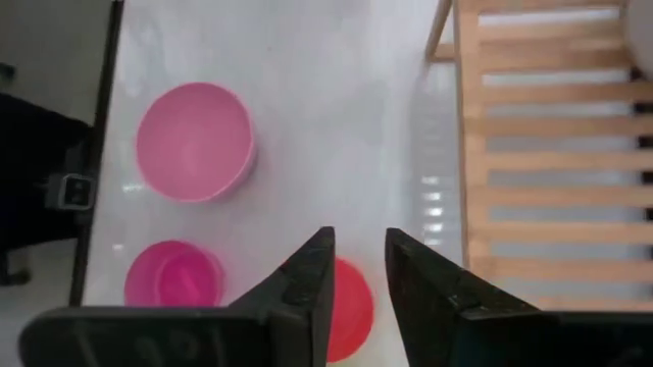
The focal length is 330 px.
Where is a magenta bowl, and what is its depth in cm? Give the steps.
Location: (196, 147)
Opposite edges: (195, 83), (195, 201)
Size in the image = 201 - 83 = 118 px
Real size: about 14.8 cm
Distance = focal length * real size / size in the image = 330 * 14.8 / 118 = 41.4 cm
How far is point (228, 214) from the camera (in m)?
0.453
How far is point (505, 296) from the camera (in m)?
0.063
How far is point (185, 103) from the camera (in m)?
0.428
